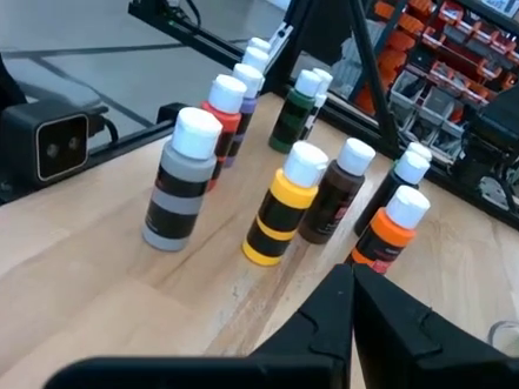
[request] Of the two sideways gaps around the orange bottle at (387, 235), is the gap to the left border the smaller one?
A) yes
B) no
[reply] B
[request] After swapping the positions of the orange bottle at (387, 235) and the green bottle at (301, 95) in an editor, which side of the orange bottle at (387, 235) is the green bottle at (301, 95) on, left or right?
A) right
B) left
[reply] A
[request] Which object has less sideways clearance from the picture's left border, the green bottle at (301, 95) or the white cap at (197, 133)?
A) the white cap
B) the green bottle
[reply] A
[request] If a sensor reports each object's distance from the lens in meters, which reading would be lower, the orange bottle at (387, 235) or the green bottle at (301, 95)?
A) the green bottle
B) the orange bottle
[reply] B
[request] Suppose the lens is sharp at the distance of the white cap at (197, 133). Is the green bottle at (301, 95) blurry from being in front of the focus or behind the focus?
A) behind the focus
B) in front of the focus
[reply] A
